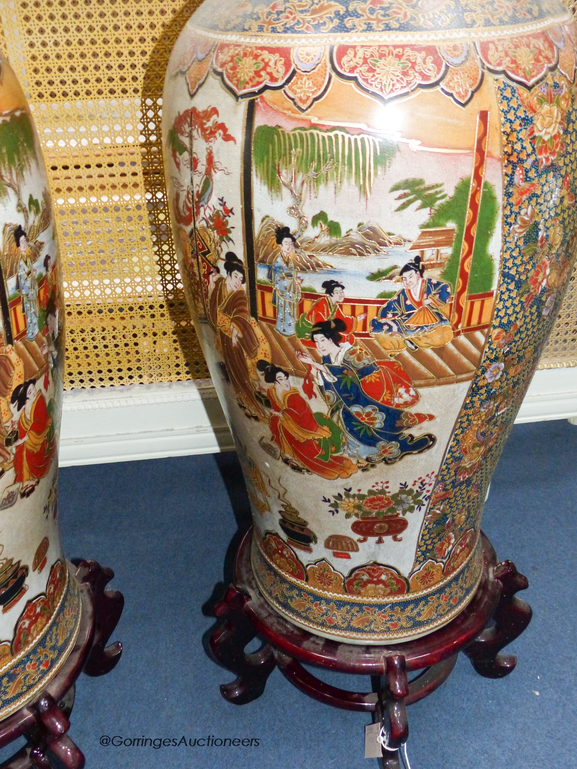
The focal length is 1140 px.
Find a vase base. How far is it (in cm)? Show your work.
Location: (366, 659)
Endpoints: (214, 654), (525, 627)
Span in pixels = √((525 - 214)² + (654 - 627)²) = 312 px
Physical span ≈ 35.5 cm
Depth = focal length × physical span / span in pixels = 1140 × 35.5 / 312 = 129.7 cm
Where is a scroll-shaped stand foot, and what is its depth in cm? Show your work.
Location: (501, 627)
Endpoints: (487, 677), (513, 564)
Span in pixels = √((513 - 487)² + (677 - 564)²) = 116 px
Physical span ≈ 13.7 cm
Depth = focal length × physical span / span in pixels = 1140 × 13.7 / 116 = 134.6 cm
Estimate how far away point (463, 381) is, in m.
1.059
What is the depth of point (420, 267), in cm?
98.5
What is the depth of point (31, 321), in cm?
105.6
